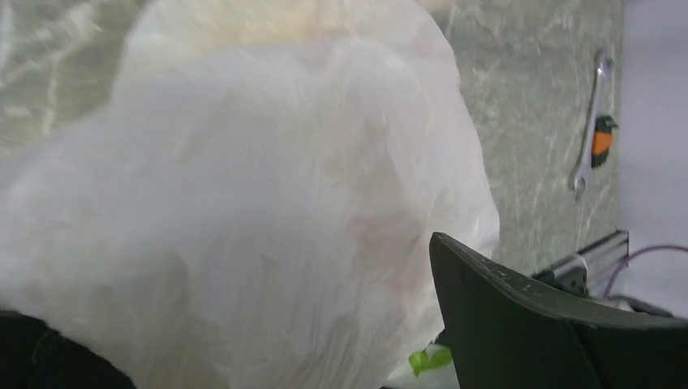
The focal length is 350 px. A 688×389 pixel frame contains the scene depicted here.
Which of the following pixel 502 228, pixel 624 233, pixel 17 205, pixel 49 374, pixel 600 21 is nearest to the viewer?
pixel 49 374

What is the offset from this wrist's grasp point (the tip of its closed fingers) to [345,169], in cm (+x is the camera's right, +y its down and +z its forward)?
(0.7, -3.4, 7.2)

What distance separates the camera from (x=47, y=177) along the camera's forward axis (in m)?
0.17

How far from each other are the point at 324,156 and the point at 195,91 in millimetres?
81

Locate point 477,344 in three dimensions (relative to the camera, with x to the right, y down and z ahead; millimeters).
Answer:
(38, 41, 98)

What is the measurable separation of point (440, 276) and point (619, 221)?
677mm

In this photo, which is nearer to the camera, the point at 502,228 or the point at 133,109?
the point at 133,109

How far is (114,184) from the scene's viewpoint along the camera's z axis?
0.586 feet

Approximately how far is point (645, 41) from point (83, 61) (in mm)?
761

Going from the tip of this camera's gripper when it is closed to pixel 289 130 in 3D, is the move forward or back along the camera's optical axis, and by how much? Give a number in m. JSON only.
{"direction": "forward", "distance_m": 0.059}

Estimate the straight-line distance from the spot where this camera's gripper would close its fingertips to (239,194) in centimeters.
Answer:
7.5

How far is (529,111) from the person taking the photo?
41.6 centimetres

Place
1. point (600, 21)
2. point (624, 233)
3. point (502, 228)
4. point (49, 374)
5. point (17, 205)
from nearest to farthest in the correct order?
1. point (49, 374)
2. point (17, 205)
3. point (502, 228)
4. point (600, 21)
5. point (624, 233)

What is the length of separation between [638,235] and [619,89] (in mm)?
257

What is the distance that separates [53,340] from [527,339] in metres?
0.09

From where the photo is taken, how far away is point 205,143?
0.19m

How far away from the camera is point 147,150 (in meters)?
0.18

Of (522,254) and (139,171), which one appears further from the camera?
(522,254)

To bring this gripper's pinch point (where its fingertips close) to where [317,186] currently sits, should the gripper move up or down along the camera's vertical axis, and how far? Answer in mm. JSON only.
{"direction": "up", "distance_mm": 24}

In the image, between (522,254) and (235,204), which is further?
(522,254)

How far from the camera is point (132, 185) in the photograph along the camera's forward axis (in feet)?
0.59

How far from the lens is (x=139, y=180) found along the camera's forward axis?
182 millimetres

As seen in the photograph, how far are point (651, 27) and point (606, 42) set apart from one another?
0.378 ft

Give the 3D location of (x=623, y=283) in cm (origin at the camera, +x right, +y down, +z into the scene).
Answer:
(51.2, 15.8, 63.2)

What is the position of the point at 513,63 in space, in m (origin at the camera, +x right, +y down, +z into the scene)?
(0.191, -0.149, 0.389)

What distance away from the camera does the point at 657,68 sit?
55.9 cm

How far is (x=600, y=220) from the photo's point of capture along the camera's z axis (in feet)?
1.84
